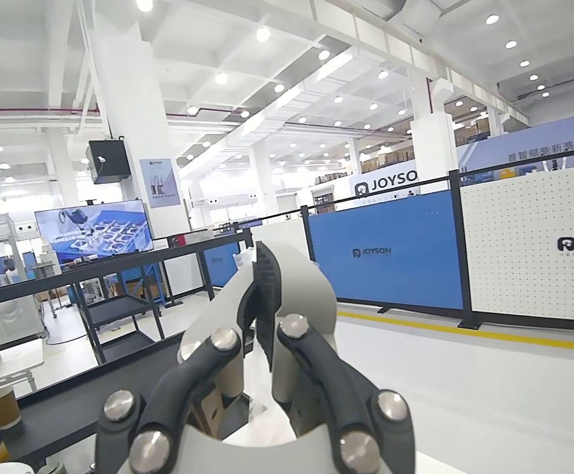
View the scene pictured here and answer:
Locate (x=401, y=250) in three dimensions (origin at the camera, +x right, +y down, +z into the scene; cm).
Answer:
(88.8, 12.7, 230.9)

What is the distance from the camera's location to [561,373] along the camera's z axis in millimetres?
1491

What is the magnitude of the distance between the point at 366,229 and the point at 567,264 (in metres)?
1.29

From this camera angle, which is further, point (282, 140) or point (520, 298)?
point (282, 140)

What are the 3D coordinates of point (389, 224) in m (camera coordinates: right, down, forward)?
(0.799, -0.077, 2.336)

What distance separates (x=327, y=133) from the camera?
6312mm

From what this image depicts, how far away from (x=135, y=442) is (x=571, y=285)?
241.0cm

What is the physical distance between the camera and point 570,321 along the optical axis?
1.73 meters

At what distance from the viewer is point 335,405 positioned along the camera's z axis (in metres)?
0.06

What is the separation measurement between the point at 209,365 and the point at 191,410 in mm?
11

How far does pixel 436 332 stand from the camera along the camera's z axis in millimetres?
2197

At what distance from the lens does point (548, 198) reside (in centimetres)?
172.3

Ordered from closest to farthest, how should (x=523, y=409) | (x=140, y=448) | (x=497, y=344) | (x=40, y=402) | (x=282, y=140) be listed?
1. (x=140, y=448)
2. (x=40, y=402)
3. (x=523, y=409)
4. (x=497, y=344)
5. (x=282, y=140)

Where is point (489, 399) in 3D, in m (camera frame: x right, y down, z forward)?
(1.033, 0.835, 1.441)

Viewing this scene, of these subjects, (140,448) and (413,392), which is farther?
(413,392)

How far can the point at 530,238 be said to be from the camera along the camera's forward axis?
71.71 inches

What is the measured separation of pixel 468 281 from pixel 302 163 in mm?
4613

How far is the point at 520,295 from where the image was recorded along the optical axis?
190.3 cm

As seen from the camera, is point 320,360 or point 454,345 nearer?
point 320,360

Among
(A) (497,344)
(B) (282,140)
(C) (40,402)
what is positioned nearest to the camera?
(C) (40,402)

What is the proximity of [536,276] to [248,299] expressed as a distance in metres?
2.36

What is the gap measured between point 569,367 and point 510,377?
1.075 feet

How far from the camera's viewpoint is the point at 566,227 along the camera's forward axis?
66.28 inches
